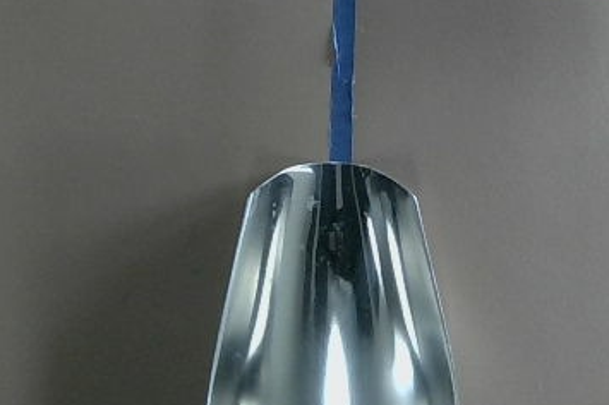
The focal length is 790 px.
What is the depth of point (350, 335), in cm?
32.2
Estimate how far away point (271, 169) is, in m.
0.347
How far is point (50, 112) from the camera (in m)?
0.346
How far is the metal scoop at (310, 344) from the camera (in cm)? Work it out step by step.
Real size ≈ 9.3 cm
Edges: (217, 344), (448, 344)
Apparent size = 448 - 217 = 231 px
Distance = focal length × real size / apparent size = 790 × 9.3 / 231 = 31.8 cm
